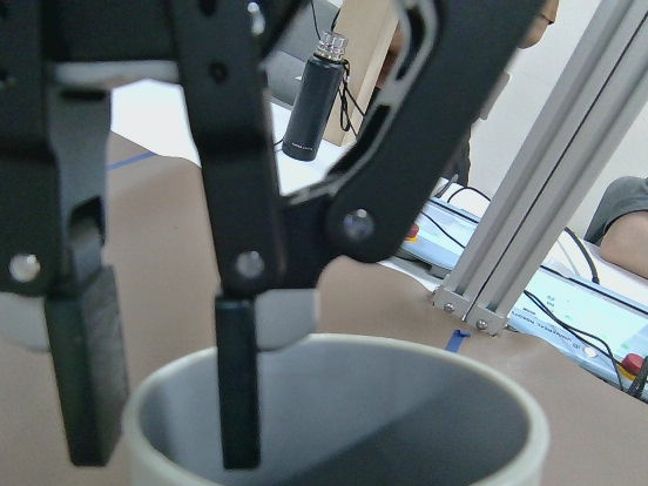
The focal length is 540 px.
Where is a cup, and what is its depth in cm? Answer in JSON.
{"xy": [404, 451], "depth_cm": 14.7}
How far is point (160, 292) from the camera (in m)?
0.441
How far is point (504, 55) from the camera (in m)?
0.086
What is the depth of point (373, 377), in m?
0.150
